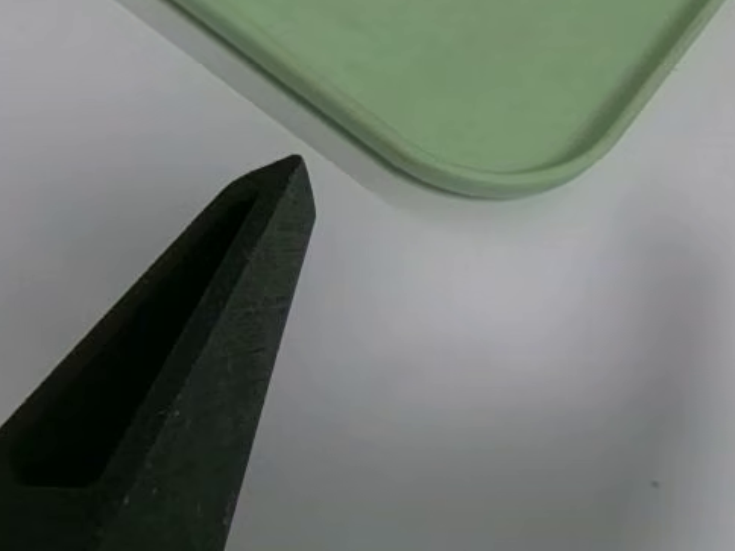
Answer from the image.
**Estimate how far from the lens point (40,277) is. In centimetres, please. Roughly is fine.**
19 cm, roughly.

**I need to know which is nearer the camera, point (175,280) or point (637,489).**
Point (175,280).

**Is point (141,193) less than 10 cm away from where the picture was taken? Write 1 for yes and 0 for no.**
0

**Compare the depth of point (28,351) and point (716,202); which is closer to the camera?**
Point (28,351), by the look of it.

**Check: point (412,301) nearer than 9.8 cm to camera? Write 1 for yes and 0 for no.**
0

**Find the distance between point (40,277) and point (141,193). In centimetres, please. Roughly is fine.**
Around 2 cm, point to point.

